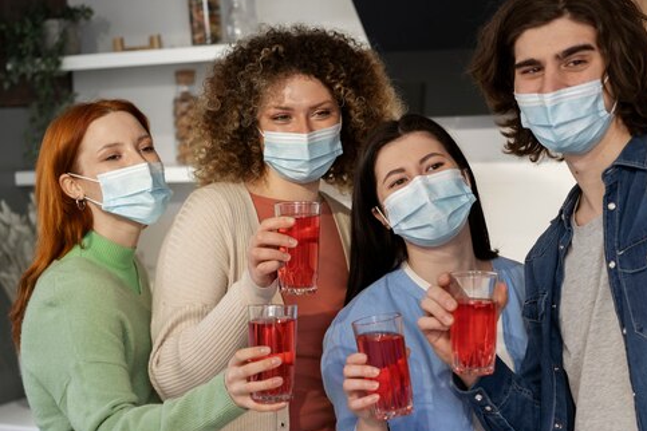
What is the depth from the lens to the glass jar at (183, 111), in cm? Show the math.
Edges: (187, 68), (181, 165)
True size across the view ~ 34.1 cm
Apparent size = sqrt((187 - 181)**2 + (165 - 68)**2) = 97 px
Focal length ~ 1010 px
Depth = focal length * true size / apparent size = 1010 * 34.1 / 97 = 355.1 cm
